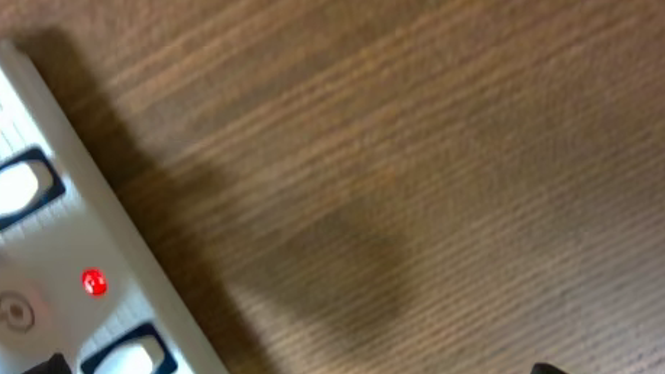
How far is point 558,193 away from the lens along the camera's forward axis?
12.8 cm

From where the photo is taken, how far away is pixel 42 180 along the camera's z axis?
4.51 inches

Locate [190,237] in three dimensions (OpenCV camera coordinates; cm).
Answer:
(-4.2, 1.5, 13.4)

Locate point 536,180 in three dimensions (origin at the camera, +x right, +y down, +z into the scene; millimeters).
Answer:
(54, -2, 128)

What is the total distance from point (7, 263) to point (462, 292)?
11.3cm

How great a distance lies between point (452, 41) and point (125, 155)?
0.319 feet

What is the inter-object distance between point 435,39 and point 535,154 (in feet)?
0.132

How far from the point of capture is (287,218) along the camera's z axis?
132 mm

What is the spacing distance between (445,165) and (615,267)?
2.03 inches

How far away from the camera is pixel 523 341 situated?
0.129 metres

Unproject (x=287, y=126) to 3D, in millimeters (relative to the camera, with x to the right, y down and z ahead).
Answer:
(-13, -17, 132)

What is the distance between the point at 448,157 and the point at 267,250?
0.184 ft

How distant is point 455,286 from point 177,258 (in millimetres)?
79

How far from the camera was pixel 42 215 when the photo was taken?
11.5 cm

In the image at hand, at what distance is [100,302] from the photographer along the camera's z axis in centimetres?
11.4

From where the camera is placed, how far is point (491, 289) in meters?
0.130

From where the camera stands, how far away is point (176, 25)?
13.3 cm

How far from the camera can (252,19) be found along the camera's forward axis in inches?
5.18
